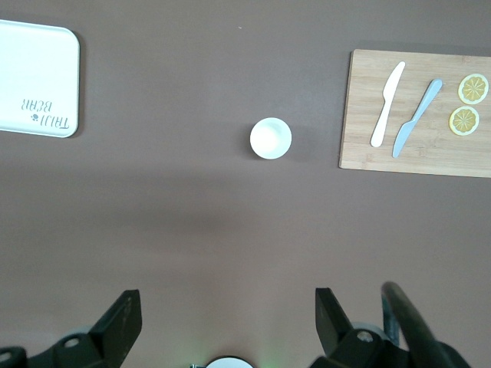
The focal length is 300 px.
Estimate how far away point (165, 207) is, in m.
0.661
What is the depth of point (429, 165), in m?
0.620
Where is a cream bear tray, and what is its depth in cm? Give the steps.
Location: (37, 76)
Edges: (40, 24), (40, 135)
Size in the image = 135 - 24 = 111 px
Physical size ≈ 22.3 cm
Depth = focal length × physical size / size in the image = 300 × 22.3 / 111 = 60.3 cm
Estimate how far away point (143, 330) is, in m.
0.714
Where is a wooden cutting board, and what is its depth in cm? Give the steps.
Location: (437, 149)
Edges: (415, 172), (422, 53)
Size in the image = √((422 - 415)² + (172 - 53)²) = 119 px
Physical size ≈ 23.8 cm
Depth = focal length × physical size / size in the image = 300 × 23.8 / 119 = 60.0 cm
